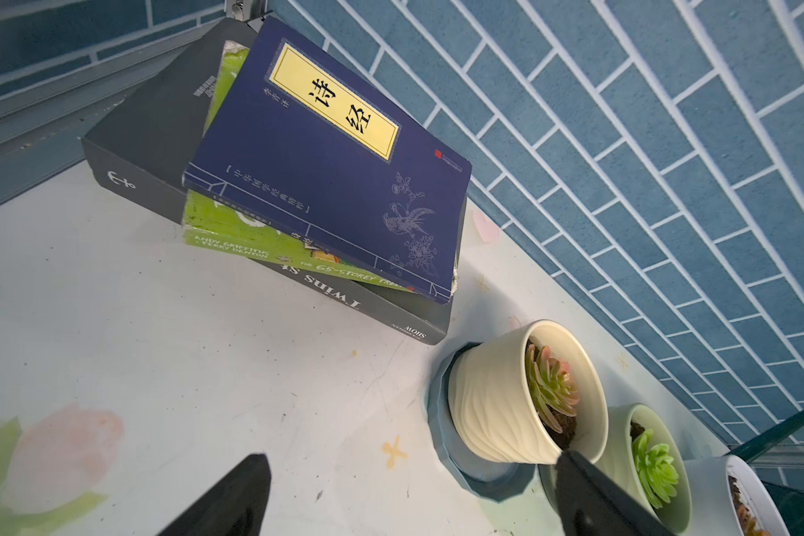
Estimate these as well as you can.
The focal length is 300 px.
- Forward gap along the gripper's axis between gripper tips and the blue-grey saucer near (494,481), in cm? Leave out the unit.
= 11.0
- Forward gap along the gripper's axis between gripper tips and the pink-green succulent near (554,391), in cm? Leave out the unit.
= 11.5
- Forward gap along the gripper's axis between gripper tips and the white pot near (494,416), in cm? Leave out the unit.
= 10.1
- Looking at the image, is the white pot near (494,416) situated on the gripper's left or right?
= right
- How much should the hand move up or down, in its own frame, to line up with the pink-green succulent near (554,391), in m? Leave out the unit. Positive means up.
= -0.090
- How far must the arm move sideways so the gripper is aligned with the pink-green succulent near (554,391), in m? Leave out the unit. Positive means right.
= 0.113
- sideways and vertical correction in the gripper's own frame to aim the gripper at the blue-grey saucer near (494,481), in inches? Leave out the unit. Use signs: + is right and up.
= [3.0, -7.4]
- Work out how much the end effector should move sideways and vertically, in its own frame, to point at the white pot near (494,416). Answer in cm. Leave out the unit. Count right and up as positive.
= [6.3, -9.9]
